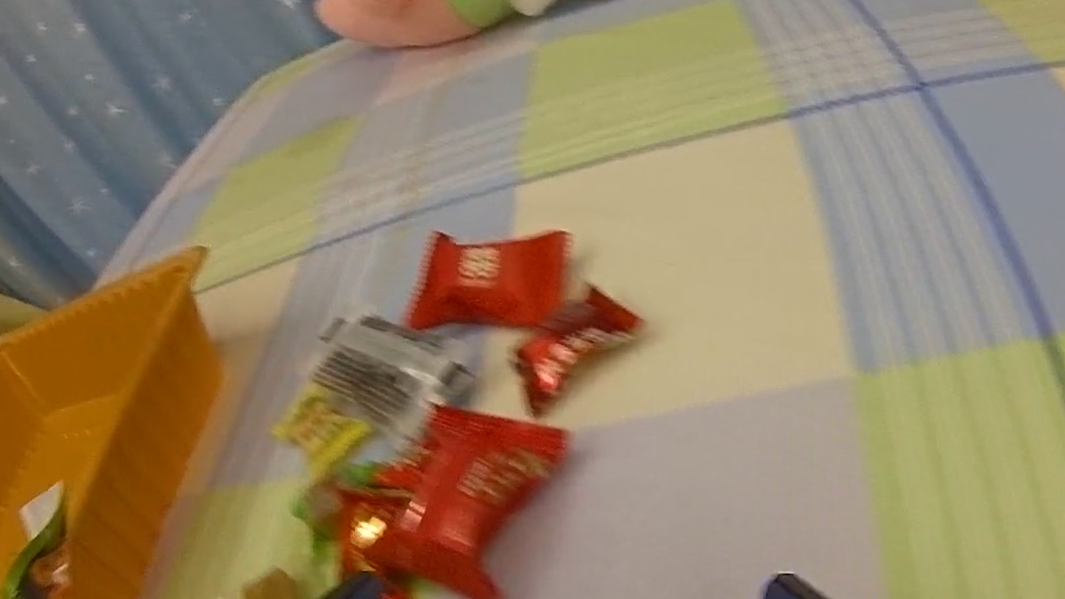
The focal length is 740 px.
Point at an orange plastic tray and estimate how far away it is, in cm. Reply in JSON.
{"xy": [91, 400], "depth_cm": 42.9}
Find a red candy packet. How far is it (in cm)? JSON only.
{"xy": [511, 280], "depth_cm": 30.5}
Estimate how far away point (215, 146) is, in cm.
66.0
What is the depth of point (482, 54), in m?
0.527
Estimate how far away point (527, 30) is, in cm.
52.5
